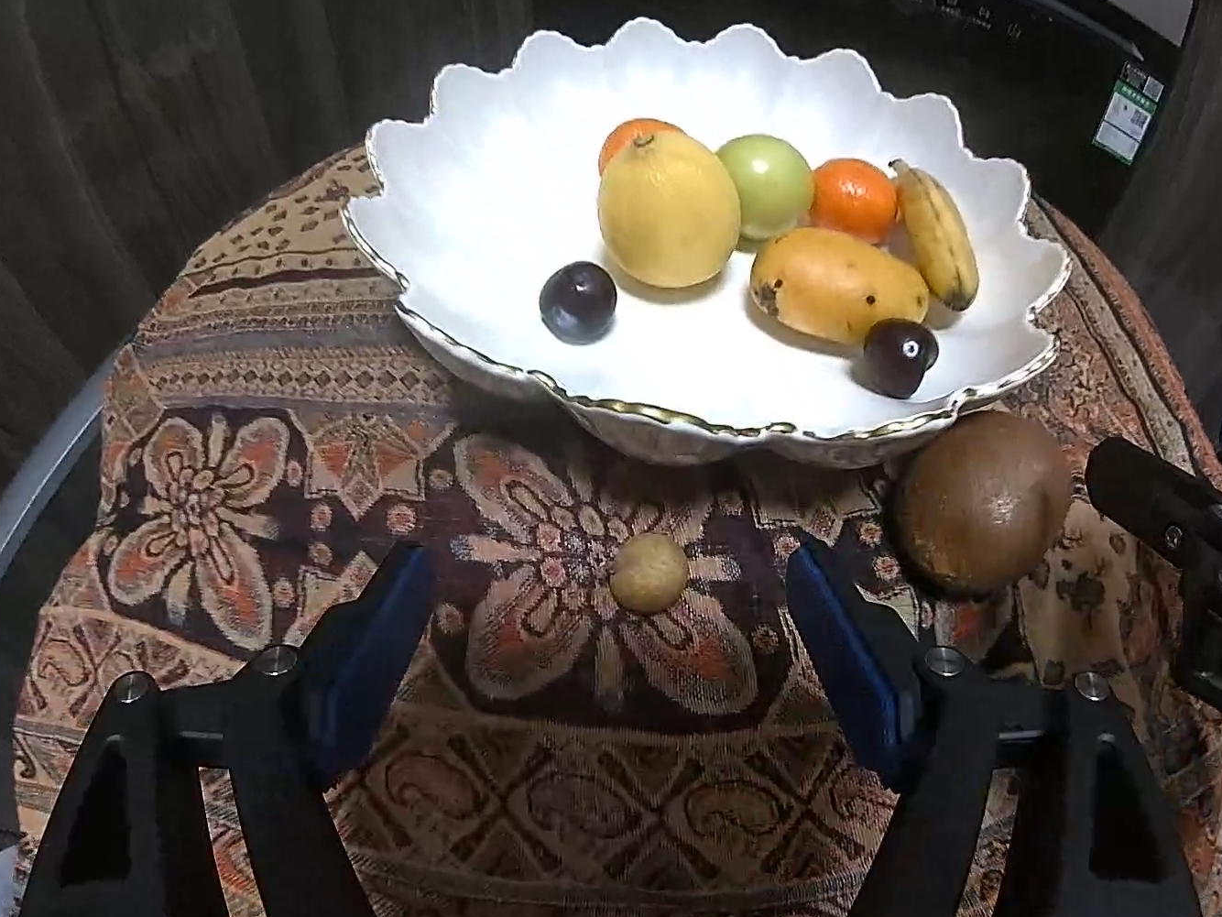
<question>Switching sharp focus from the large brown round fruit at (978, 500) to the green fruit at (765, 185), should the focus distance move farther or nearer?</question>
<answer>farther</answer>
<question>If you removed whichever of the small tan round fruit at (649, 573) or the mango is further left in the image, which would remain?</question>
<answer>the mango</answer>
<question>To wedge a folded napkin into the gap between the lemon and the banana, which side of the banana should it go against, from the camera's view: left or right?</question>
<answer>left</answer>
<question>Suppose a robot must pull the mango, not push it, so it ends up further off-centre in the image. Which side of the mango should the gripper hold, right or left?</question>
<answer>right</answer>
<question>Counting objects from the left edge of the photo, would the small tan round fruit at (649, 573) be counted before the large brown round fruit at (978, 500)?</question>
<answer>yes</answer>
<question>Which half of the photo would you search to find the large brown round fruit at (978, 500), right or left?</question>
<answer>right</answer>
